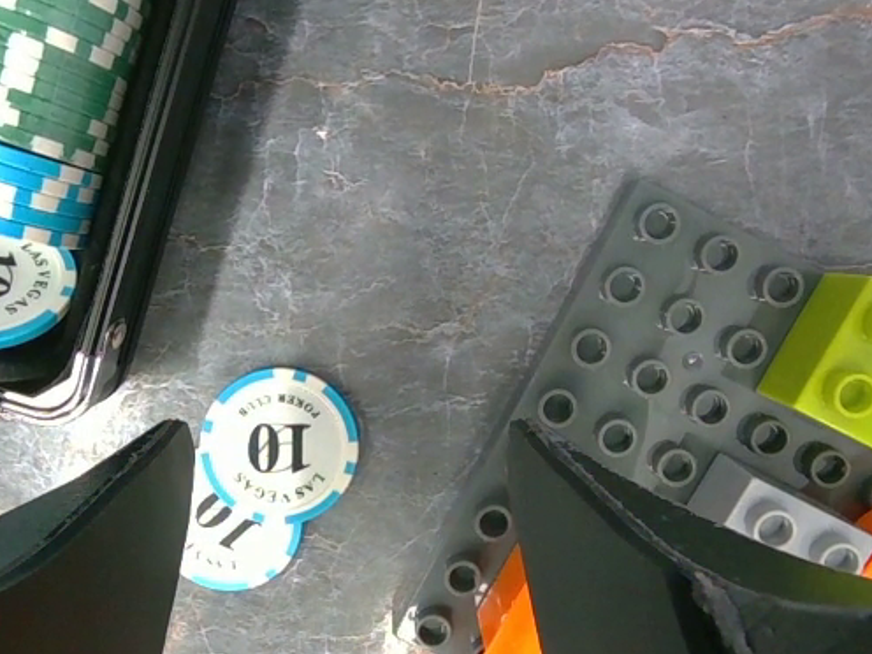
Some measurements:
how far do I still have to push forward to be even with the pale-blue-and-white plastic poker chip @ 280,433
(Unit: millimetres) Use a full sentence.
In the gripper's forward direction, the gap from the tips to the pale-blue-and-white plastic poker chip @ 280,433 measures 23 mm.
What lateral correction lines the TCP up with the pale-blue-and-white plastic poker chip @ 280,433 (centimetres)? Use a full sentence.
Lining my fingers up with the pale-blue-and-white plastic poker chip @ 280,433 takes a sideways move of 1.8 cm to the left.
